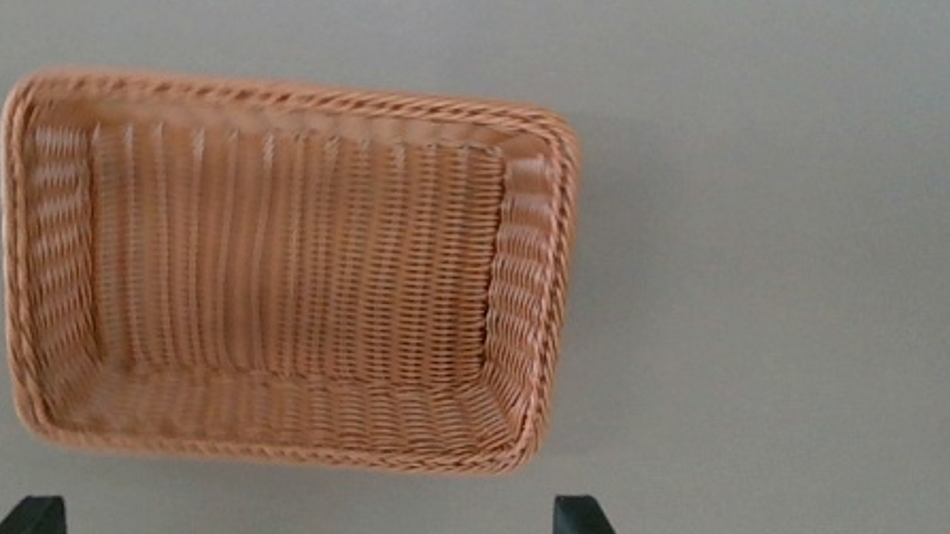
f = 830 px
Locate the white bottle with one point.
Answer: I don't see any white bottle in this image.
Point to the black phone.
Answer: I don't see any black phone in this image.
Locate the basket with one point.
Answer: (296, 418)
